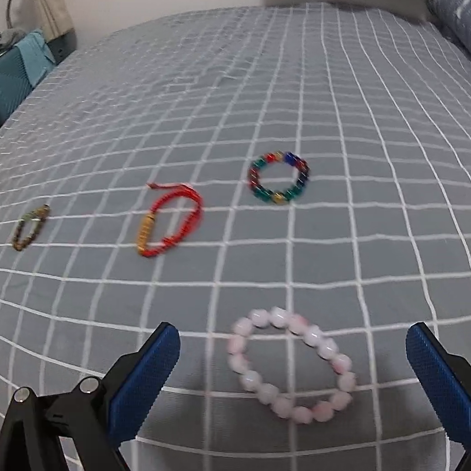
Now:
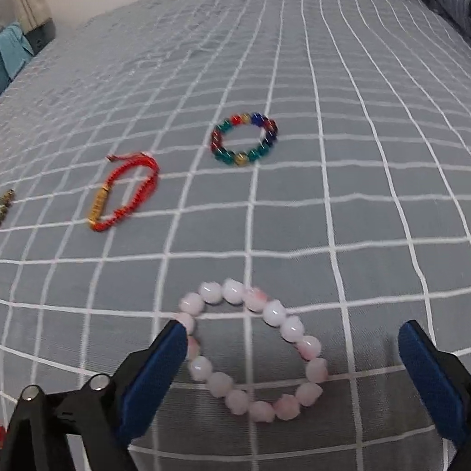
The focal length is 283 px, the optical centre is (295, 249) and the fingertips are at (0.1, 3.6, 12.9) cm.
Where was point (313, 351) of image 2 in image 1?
[345, 366]
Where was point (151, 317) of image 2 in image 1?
[205, 337]
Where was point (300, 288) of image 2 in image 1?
[333, 315]
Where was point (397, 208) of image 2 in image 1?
[413, 247]
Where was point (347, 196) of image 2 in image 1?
[371, 235]
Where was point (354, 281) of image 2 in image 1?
[377, 310]
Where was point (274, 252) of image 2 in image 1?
[312, 284]
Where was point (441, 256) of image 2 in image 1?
[449, 288]
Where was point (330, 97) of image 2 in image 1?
[353, 137]
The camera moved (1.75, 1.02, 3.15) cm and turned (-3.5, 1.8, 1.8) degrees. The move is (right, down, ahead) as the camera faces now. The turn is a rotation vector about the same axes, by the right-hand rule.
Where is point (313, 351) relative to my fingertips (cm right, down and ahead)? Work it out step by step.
In image 1: (345, 366)
Lens distortion: too large to triangulate
Depth ≈ 12.6 cm
Right of the camera ≈ 0.8 cm
Down from the camera ≈ 4.8 cm
Offset = (right, down, depth) - fingertips = (0.8, 4.8, 12.6) - (0.1, 3.6, 12.9) = (0.7, 1.2, -0.3) cm
Between the fingers? maybe
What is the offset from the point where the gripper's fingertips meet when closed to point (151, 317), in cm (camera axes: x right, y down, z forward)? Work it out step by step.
In image 1: (205, 337)
Lens distortion: too large to triangulate
Depth ≈ 13.6 cm
Right of the camera ≈ -7.9 cm
Down from the camera ≈ 3.7 cm
Offset = (right, down, depth) - fingertips = (-7.9, 3.7, 13.6) - (0.1, 3.6, 12.9) = (-8.0, 0.1, 0.7) cm
Between the fingers? no
